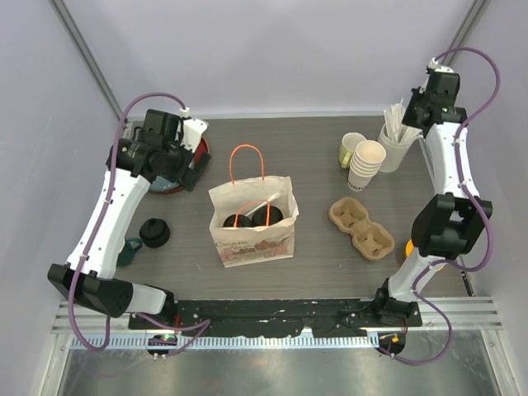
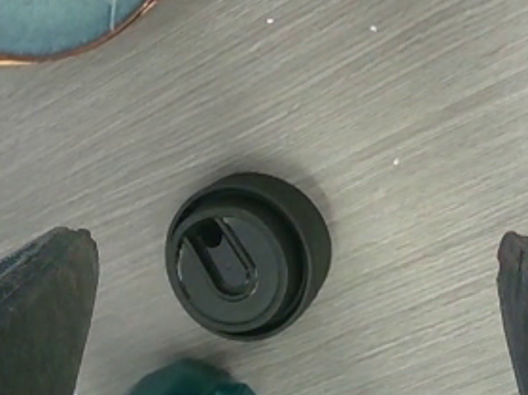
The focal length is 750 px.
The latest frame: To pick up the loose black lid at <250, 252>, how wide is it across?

9.1 cm

